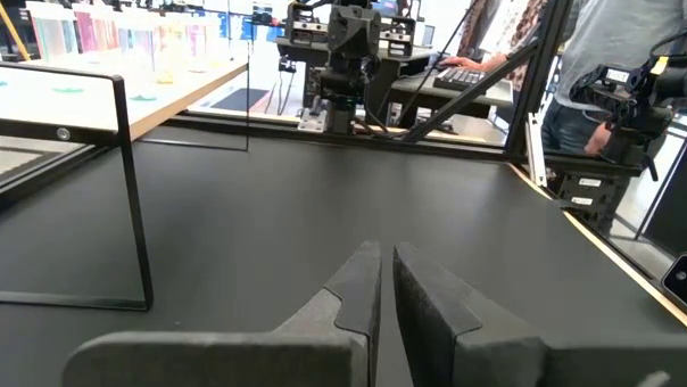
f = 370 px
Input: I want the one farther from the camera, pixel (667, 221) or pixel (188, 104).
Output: pixel (667, 221)
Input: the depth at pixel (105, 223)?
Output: around 40.0cm
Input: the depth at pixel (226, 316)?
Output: around 29.9cm
